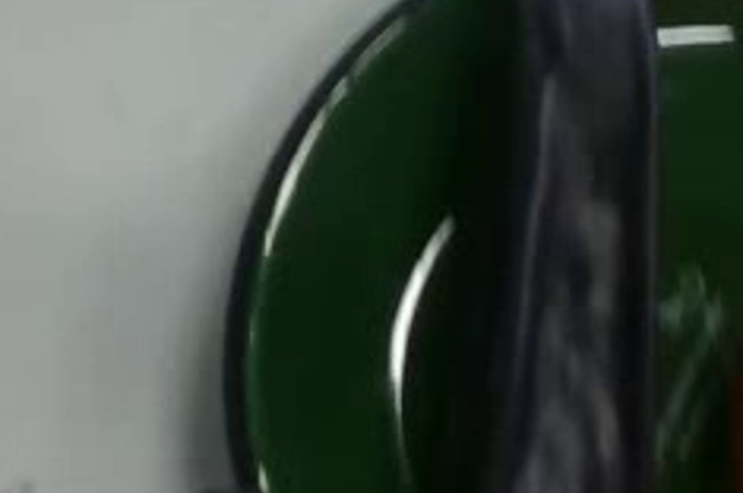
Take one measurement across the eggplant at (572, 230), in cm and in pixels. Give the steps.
Physical size ≈ 2.9 cm
Opposite edges: (506, 225), (651, 236)
Size in pixels = √((651 - 506)² + (236 - 225)²) = 145 px
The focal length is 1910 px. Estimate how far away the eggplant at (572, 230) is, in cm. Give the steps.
Depth = focal length × physical size / size in pixels = 1910 × 2.9 / 145 = 38.2 cm
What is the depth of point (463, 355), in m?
0.398
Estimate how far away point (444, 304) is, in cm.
41.5
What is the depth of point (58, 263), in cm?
42.8
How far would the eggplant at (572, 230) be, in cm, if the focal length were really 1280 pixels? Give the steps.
Depth = focal length × physical size / size in pixels = 1280 × 2.9 / 145 = 25.6 cm
